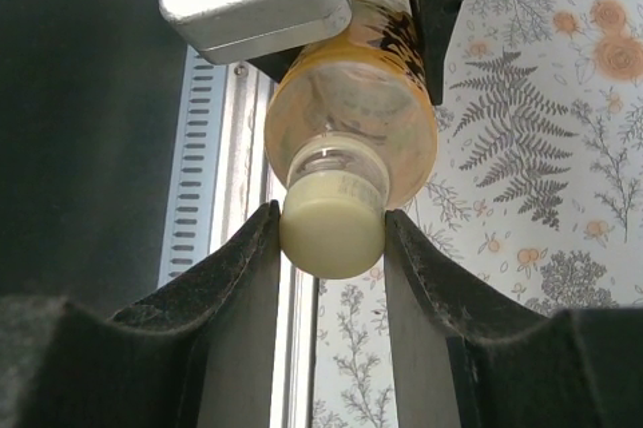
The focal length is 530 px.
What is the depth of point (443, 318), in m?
0.073
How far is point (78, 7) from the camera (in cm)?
51.6
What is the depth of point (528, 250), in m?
0.414
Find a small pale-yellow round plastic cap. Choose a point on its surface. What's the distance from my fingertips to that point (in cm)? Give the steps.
Where the fingertips would meet: pixel (334, 219), depth ≈ 14.9 cm
Small pale-yellow round plastic cap: pixel (333, 214), depth ≈ 13.4 cm
Forward = object depth - fingertip depth = 13.4 - 14.9 = -1.5 cm
Right of the fingertips ≈ 0.0 cm
Down from the fingertips ≈ -0.3 cm
Total distance = √(forward² + right² + down²) = √((-1.5)² + 0.0² + (-0.3)²) = 1.5 cm
